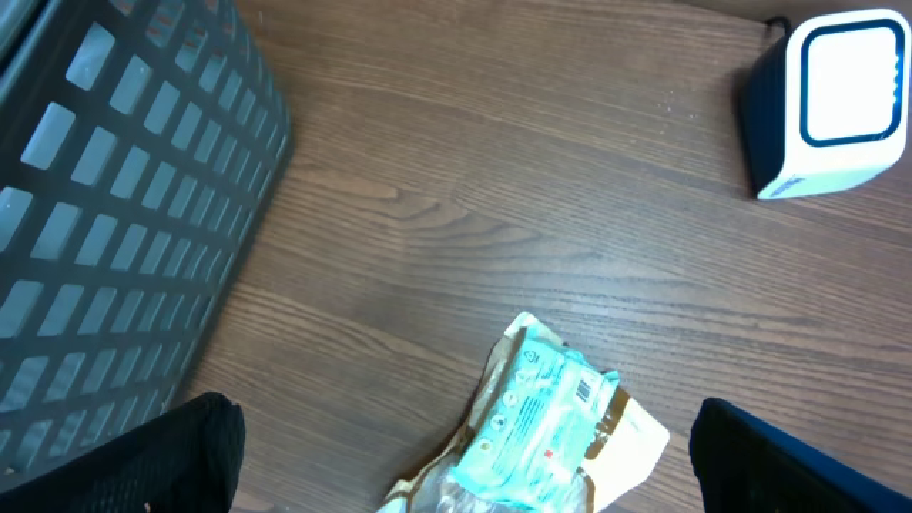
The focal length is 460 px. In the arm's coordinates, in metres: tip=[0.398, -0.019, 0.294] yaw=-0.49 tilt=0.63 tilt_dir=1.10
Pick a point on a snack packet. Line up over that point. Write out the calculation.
Snack packet: at (559, 442)
Spot straight below the gripper: (461, 360)
Gap right in the image ≈ 0.070 m
Gap up in the image ≈ -0.055 m
Image right, in the arm's axes = (cos(yaw), sin(yaw)) = (cos(-0.49), sin(-0.49)) = (0.882, -0.471)
Image up, in the arm's axes = (-sin(yaw), cos(yaw)) = (0.471, 0.882)
Move = gap right × image right + gap up × image up = 0.070 × (0.882, -0.471) + (-0.055) × (0.471, 0.882) = (0.036, -0.081) m
Target = tip + move = (0.398, -0.019) + (0.036, -0.081) = (0.434, -0.100) m
Length of the move = √(0.036² + (-0.081)²) = 0.089 m
Lined up already (within 0.02 m)? 0.089 ≥ 0.02, so no
